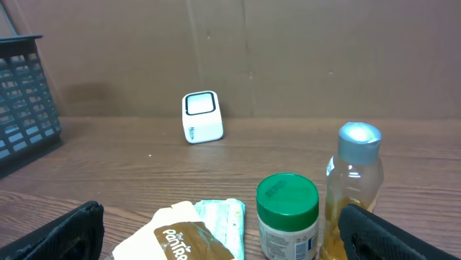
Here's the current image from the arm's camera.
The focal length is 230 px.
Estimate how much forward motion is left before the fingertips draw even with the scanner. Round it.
17 in
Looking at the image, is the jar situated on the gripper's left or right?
Right
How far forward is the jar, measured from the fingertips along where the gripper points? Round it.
4 in
